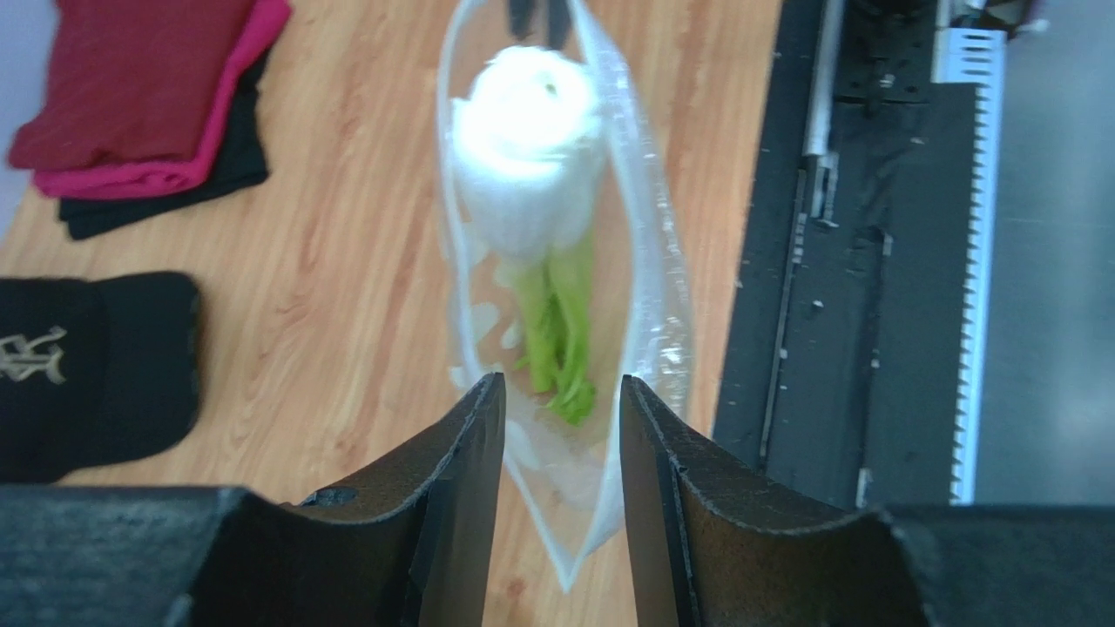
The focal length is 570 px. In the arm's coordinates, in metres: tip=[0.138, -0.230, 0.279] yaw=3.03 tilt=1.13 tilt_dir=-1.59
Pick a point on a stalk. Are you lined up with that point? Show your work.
Stalk: pixel (530, 157)
Where the gripper would land if it went straight down: (633, 438)
Gap right in the image ≈ -0.010 m
Gap up in the image ≈ 0.069 m
Image right, in the arm's axes = (cos(yaw), sin(yaw)) = (cos(3.03), sin(3.03)) = (-0.994, 0.111)
Image up, in the arm's axes = (-sin(yaw), cos(yaw)) = (-0.111, -0.994)
Move = gap right * image right + gap up * image up = -0.010 * (-0.994, 0.111) + 0.069 * (-0.111, -0.994) = (0.002, -0.070) m
Goal = tip + move = (0.138, -0.230) + (0.002, -0.070) = (0.140, -0.300) m
Length of the move = sqrt(0.002^2 + (-0.070)^2) = 0.070 m
Lined up (within 0.02 m)? 0.070 >= 0.02, so no
